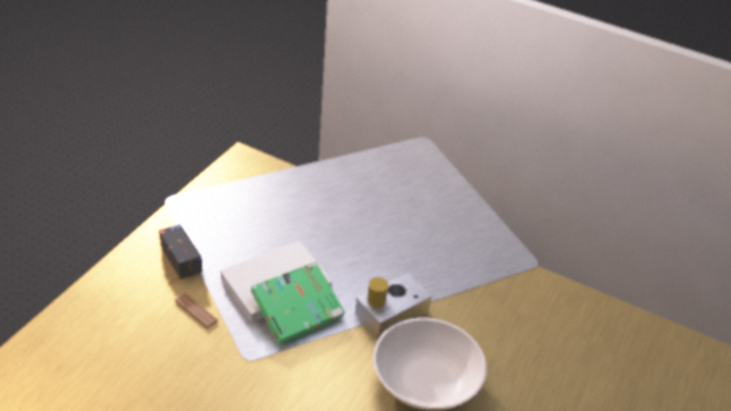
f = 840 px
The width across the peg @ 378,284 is 1.0 in.
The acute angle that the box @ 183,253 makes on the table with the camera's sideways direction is 59°.
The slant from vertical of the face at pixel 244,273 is 90°.
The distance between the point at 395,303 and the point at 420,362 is 3.4 in.
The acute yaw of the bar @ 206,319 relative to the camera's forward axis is 52°.
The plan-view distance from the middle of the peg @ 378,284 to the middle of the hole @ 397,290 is 1.4 in.
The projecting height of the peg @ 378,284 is 1.2 in.
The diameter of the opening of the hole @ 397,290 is 1.0 in.
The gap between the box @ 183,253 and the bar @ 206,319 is 1.1 in.
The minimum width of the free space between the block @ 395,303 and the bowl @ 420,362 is 0.7 in.
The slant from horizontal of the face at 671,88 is 90°.
